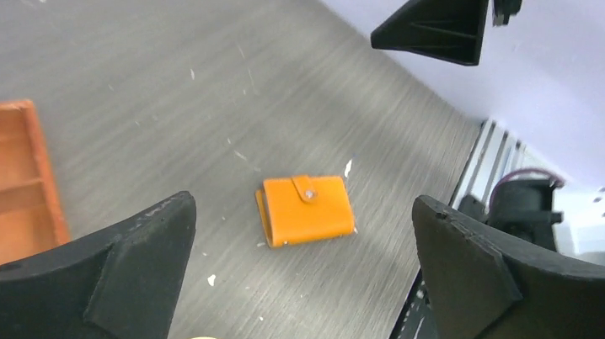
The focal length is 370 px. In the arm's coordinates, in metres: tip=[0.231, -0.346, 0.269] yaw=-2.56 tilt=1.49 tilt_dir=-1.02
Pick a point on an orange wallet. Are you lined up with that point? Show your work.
Orange wallet: pixel (302, 201)
Going straight down, the gripper lands at: (210, 321)
Gap right in the image ≈ 0.084 m
Gap up in the image ≈ 0.133 m
Image right, in the arm's axes = (cos(yaw), sin(yaw)) = (cos(-2.56), sin(-2.56)) = (-0.836, -0.549)
Image up, in the arm's axes = (-sin(yaw), cos(yaw)) = (0.549, -0.836)
Move = gap right · image right + gap up · image up = 0.084 · (-0.836, -0.549) + 0.133 · (0.549, -0.836) = (0.003, -0.157) m
New position = tip + move = (0.231, -0.346) + (0.003, -0.157) = (0.234, -0.503) m
Distance to move = √(0.003² + (-0.157)²) = 0.157 m
Lined up (within 0.02 m)? 0.157 ≥ 0.02, so no
